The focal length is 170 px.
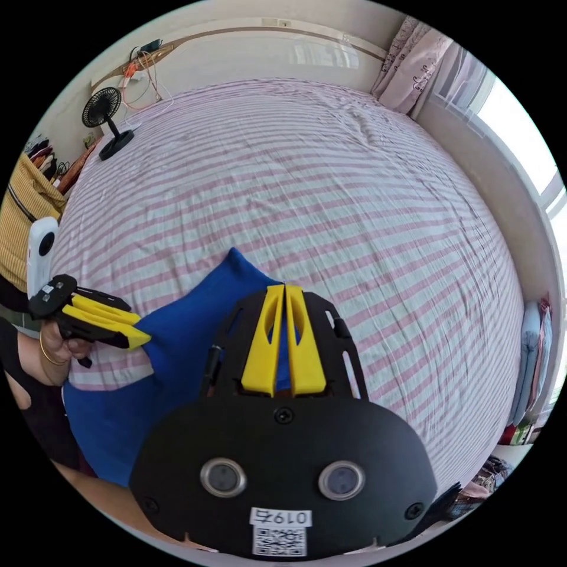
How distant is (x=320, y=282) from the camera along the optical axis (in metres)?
0.302

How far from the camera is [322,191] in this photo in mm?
367

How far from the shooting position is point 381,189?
399mm

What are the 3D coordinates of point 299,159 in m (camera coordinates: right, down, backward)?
(0.042, -0.370, -0.398)

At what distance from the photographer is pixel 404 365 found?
263mm

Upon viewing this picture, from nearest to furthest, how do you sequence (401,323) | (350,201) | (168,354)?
(168,354), (401,323), (350,201)

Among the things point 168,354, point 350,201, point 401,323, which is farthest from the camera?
point 350,201

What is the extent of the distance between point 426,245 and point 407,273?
0.141 meters

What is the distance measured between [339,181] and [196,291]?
44.3 cm

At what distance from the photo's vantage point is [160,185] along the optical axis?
33.3 centimetres

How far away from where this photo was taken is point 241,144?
401mm

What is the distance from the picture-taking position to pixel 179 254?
29.0 cm

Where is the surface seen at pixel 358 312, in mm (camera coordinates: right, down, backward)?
(138, 47, -291)

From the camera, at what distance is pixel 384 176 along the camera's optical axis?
0.424 m

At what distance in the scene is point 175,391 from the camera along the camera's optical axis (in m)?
0.208

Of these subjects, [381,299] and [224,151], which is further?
[224,151]

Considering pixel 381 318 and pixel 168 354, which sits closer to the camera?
pixel 168 354

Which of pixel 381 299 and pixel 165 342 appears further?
pixel 381 299

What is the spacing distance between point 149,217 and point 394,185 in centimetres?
72.1

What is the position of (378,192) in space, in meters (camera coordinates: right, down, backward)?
(0.271, -0.277, -0.393)

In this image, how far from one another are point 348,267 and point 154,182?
22.69 inches

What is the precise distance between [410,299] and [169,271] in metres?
0.510

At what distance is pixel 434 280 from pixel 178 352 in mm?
587
